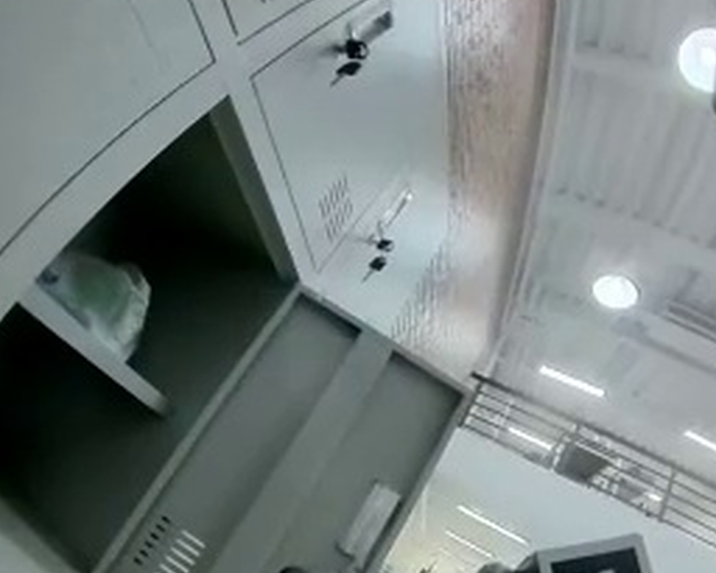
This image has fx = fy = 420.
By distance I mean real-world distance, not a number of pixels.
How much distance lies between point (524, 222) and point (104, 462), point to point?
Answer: 503.3cm
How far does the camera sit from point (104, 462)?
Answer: 40.9cm
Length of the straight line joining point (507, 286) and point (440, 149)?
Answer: 483.7cm
